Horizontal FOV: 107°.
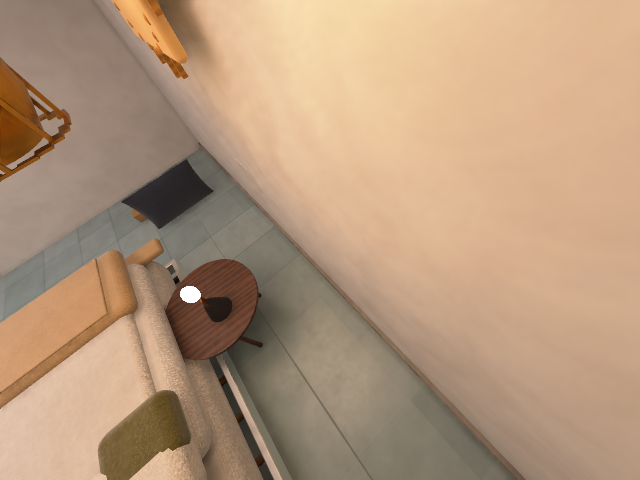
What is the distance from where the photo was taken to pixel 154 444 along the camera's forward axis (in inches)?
40.38

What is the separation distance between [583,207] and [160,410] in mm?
1553

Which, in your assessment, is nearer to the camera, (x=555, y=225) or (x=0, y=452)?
(x=555, y=225)

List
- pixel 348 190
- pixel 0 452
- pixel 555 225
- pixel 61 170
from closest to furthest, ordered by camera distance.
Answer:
1. pixel 555 225
2. pixel 348 190
3. pixel 0 452
4. pixel 61 170

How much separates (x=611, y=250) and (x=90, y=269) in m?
2.476

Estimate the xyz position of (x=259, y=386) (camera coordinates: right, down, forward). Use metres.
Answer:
(-0.480, 1.163, 1.897)

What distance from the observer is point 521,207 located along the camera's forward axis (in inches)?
11.96

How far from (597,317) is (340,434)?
181.2cm

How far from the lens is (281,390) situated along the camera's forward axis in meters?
1.850

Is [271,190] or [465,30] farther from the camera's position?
[271,190]

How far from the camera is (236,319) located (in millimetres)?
1619

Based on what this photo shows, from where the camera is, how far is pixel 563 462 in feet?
2.416

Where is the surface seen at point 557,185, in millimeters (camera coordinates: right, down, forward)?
(254, -58, 256)

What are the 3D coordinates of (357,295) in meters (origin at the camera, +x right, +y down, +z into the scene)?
(0.260, 0.385, 1.659)

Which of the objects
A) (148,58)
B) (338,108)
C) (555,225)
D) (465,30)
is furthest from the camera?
(148,58)

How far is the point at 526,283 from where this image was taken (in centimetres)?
38.0

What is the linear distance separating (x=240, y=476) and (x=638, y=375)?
5.253 ft

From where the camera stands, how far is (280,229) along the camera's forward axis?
2562mm

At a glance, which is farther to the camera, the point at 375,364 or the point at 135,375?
the point at 375,364

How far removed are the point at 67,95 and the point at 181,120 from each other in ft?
3.832

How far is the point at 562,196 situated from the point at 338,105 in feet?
1.208

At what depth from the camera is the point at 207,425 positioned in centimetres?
128.4

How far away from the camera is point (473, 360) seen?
768 mm
